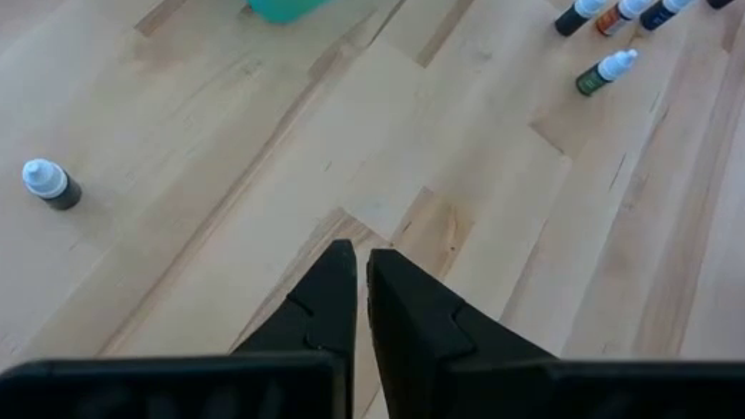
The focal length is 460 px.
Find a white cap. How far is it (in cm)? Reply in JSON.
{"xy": [45, 179], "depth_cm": 22.7}
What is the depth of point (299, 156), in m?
0.30
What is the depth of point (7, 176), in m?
0.26
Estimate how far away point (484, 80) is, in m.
0.35
